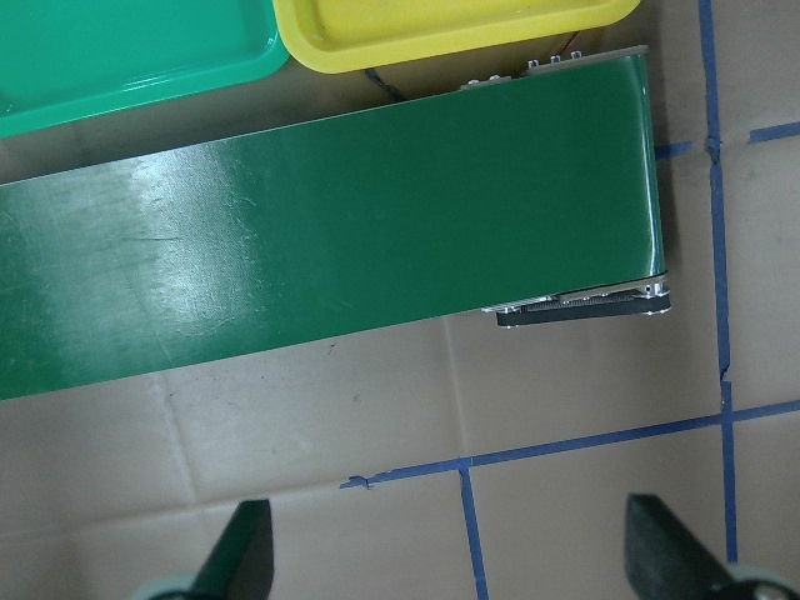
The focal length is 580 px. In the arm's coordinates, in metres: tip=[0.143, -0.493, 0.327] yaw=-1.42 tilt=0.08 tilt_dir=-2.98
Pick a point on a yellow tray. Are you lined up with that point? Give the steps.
Yellow tray: pixel (334, 36)
Going straight down, the gripper lands at: (420, 319)
Offset right in the image ≈ -0.061 m
Offset up in the image ≈ 0.205 m
Image right, in the arm's axes = (cos(yaw), sin(yaw)) = (cos(-1.42), sin(-1.42)) = (0.150, -0.989)
Image up, in the arm's axes = (-sin(yaw), cos(yaw)) = (0.989, 0.150)
Move = offset right × image right + offset up × image up = -0.061 × (0.150, -0.989) + 0.205 × (0.989, 0.150) = (0.194, 0.091) m
Target = tip + move = (0.143, -0.493) + (0.194, 0.091) = (0.337, -0.402) m
Distance to move = √(0.194² + 0.091²) = 0.214 m
Lined up (within 0.02 m)? 0.214 ≥ 0.02, so no
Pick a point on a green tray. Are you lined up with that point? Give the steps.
Green tray: pixel (79, 59)
Going straight down, the gripper lands at: (420, 319)
Offset right in the image ≈ -0.255 m
Offset up in the image ≈ 0.192 m
Image right, in the arm's axes = (cos(yaw), sin(yaw)) = (cos(-1.42), sin(-1.42)) = (0.150, -0.989)
Image up, in the arm's axes = (-sin(yaw), cos(yaw)) = (0.989, 0.150)
Move = offset right × image right + offset up × image up = -0.255 × (0.150, -0.989) + 0.192 × (0.989, 0.150) = (0.152, 0.281) m
Target = tip + move = (0.143, -0.493) + (0.152, 0.281) = (0.295, -0.212) m
Distance to move = √(0.152² + 0.281²) = 0.319 m
Lined up (within 0.02 m)? 0.319 ≥ 0.02, so no
